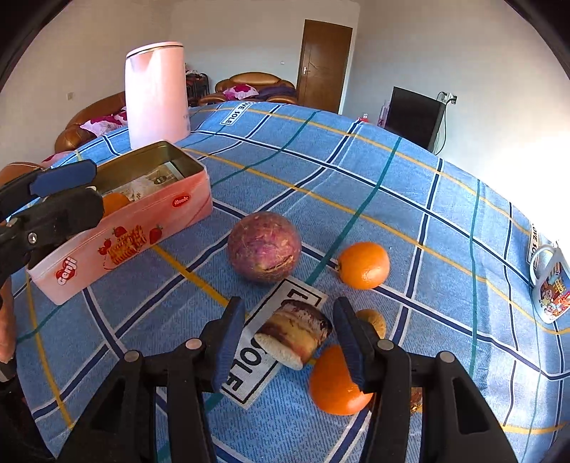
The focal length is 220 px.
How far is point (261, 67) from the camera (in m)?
2.98
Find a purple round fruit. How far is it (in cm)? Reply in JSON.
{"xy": [264, 246], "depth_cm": 13.0}
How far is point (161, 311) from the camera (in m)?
0.13
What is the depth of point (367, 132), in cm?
30.8
